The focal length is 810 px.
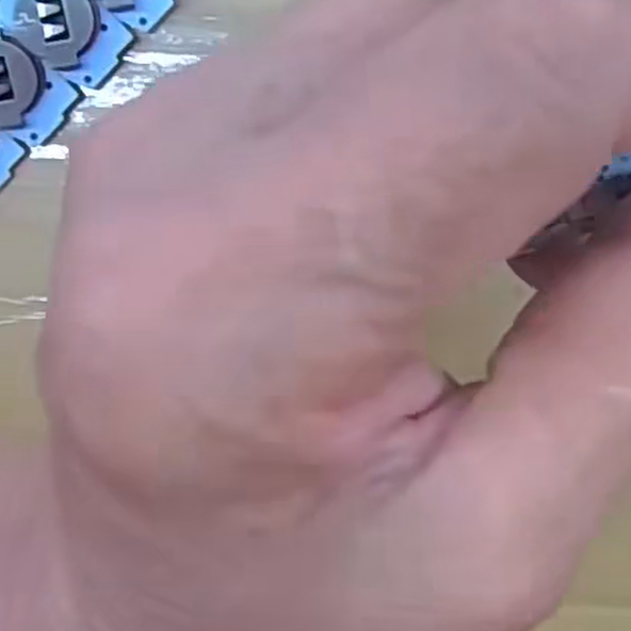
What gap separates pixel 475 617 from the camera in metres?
0.099

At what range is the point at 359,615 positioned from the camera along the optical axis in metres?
0.099

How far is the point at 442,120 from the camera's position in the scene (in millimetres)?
68

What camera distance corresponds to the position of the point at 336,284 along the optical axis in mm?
71

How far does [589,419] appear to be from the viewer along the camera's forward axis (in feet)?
0.322

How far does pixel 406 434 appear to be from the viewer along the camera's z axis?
0.327ft

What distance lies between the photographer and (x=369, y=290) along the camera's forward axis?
7.2 centimetres

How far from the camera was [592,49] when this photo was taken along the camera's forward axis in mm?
67

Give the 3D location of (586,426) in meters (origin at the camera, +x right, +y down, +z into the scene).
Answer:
(0.032, 0.013, 0.098)

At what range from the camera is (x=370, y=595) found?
3.89 inches
